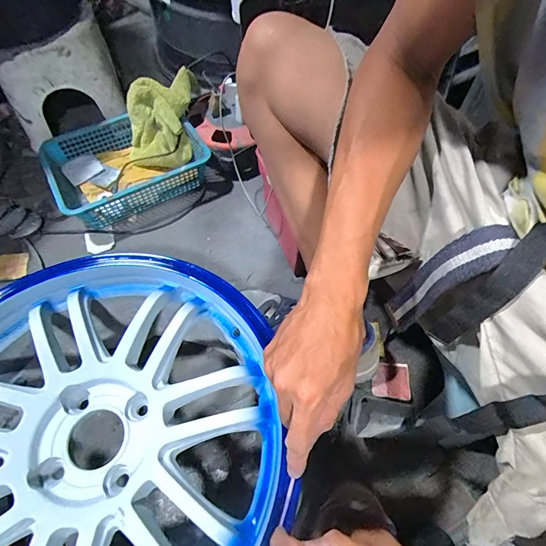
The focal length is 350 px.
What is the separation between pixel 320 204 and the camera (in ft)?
1.50

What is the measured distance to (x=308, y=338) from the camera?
0.988 ft

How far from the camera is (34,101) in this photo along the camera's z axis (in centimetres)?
71.2

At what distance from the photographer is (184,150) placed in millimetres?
744

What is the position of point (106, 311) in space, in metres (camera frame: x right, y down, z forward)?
(-0.247, 0.057, 0.518)

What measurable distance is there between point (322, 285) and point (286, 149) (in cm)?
19.3

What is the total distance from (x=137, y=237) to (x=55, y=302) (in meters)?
0.27

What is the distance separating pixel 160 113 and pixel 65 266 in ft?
1.34

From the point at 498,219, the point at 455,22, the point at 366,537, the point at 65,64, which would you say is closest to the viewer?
the point at 455,22

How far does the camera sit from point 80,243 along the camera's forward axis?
70.2 centimetres

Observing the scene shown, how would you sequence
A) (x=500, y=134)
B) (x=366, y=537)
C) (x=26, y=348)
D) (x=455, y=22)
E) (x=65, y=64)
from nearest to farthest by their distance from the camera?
(x=455, y=22)
(x=500, y=134)
(x=366, y=537)
(x=26, y=348)
(x=65, y=64)

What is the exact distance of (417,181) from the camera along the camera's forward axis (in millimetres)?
369

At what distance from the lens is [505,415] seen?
0.29m

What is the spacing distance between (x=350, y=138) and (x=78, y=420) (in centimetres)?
41.3

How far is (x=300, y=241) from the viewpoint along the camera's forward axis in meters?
0.50

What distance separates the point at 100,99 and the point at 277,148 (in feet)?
1.78

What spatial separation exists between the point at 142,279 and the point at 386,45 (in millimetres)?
382

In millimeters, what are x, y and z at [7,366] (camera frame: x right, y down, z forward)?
(-352, 123, 463)

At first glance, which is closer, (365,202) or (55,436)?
(365,202)

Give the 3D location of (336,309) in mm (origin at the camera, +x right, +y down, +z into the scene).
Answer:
(55, 32, 302)

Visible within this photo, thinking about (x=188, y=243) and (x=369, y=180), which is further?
(x=188, y=243)

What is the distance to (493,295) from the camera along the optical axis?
281 millimetres

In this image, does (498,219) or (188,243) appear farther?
(188,243)
